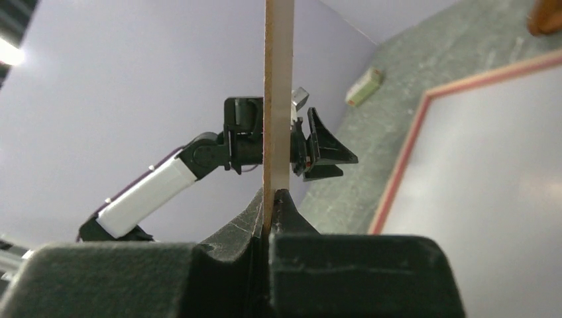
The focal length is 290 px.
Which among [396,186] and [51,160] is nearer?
[396,186]

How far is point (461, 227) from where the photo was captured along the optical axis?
37.1 cm

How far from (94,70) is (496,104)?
0.897m

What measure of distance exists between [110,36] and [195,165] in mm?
542

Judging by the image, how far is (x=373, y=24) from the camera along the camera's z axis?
0.855 m

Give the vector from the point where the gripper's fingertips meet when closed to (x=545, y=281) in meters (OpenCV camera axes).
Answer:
(0.251, 0.099, 0.120)

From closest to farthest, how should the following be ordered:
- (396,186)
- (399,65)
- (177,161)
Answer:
1. (177,161)
2. (396,186)
3. (399,65)

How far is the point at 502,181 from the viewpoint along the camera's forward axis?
1.149 feet

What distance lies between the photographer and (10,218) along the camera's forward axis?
2.428 feet

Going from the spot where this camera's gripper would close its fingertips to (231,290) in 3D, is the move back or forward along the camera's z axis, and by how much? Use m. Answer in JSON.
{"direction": "back", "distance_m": 0.097}

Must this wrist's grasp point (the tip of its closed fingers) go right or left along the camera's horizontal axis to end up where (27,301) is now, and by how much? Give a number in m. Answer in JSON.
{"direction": "left", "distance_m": 0.021}

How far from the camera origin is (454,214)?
15.31 inches

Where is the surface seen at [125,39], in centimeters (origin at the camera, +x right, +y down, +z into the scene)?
(-43.3, -31.9, 76.8)

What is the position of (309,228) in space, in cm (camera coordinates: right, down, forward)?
(0.7, 2.2, 9.0)

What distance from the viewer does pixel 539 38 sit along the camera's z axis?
396mm

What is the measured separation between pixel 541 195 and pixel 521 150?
66 mm

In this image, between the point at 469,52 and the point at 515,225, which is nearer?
the point at 515,225

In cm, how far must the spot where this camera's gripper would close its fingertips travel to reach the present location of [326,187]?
64.9

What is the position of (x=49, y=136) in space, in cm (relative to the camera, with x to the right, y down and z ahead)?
(-62.1, -5.5, 74.5)

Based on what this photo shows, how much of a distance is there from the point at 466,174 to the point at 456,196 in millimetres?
34

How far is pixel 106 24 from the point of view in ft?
2.475

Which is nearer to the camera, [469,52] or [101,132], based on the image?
[469,52]

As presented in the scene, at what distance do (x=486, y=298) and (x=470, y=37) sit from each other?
0.452 metres

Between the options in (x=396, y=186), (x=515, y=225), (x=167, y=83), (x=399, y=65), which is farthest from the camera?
(x=167, y=83)

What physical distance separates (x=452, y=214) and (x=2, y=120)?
1015 mm

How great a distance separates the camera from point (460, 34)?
0.560 m

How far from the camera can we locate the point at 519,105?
0.376 m
